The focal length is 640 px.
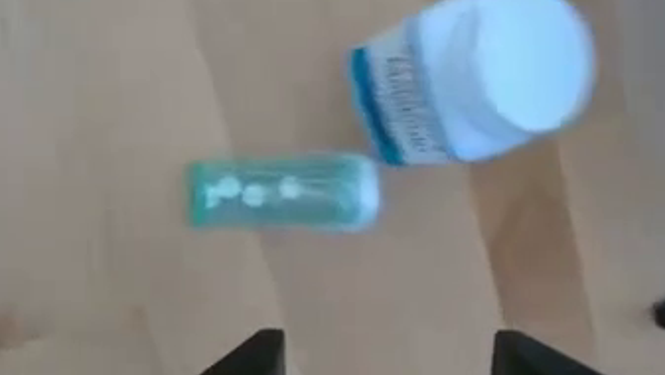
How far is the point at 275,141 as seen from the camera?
0.767 feet

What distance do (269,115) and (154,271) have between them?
6.8cm

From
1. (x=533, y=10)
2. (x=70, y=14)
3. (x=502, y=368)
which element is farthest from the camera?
(x=70, y=14)

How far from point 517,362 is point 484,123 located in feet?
0.330

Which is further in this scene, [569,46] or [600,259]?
[600,259]

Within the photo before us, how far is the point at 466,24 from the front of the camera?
0.613 feet

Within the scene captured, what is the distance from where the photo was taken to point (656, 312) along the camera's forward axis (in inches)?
11.94

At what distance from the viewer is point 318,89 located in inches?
9.43

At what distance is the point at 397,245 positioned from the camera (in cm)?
25.2

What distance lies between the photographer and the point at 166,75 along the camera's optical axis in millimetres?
220

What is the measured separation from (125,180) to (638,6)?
23.7 centimetres

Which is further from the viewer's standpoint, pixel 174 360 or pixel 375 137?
pixel 375 137

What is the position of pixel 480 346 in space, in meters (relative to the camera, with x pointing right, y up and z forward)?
(0.064, -0.068, 0.267)

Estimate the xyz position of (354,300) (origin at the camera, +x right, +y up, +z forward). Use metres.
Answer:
(0.009, -0.044, 0.246)

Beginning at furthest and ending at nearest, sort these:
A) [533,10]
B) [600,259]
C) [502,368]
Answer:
1. [600,259]
2. [533,10]
3. [502,368]

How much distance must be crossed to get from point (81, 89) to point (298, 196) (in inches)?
3.19

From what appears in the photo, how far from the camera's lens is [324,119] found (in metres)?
0.240

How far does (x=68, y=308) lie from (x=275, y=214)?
0.252 feet

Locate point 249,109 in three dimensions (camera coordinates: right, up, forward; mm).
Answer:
(-29, 27, 230)

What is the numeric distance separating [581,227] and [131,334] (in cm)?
19.7

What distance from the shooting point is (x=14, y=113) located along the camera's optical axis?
0.203 m

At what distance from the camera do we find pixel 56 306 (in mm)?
207

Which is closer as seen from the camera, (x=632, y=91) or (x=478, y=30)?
(x=478, y=30)
